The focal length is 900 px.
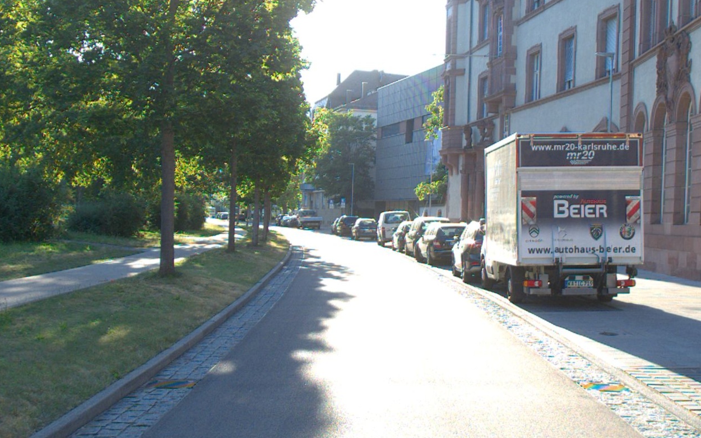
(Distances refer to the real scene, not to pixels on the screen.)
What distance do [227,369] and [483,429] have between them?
145 inches

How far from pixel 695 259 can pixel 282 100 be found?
1279cm

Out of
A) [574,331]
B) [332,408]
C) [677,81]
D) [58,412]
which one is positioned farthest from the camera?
[677,81]

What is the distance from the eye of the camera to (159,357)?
32.7 feet

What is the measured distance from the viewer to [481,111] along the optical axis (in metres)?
50.7

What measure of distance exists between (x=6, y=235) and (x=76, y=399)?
2059 centimetres

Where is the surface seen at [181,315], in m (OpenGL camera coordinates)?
(-2.46, -1.35, -13.29)

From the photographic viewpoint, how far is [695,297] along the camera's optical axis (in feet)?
60.6

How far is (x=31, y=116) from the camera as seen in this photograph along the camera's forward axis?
43604mm

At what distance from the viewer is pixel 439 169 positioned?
6959 cm

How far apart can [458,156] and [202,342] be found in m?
43.9

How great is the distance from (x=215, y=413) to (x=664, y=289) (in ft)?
48.9

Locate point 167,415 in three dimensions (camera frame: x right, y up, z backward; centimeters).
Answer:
(-151, -154, -751)

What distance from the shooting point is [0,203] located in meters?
27.2

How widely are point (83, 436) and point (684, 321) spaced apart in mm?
10328

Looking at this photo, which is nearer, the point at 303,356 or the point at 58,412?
the point at 58,412

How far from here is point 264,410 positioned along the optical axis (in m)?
7.59

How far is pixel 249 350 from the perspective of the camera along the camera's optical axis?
11.1 meters

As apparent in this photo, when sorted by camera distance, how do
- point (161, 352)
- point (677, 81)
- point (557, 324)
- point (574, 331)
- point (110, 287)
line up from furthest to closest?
point (677, 81) → point (110, 287) → point (557, 324) → point (574, 331) → point (161, 352)

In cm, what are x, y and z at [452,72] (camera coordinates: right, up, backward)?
(612, 838, -5423)

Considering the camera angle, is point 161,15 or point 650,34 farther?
point 650,34

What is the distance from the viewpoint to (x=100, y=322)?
38.8 ft

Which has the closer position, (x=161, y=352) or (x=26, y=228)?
(x=161, y=352)
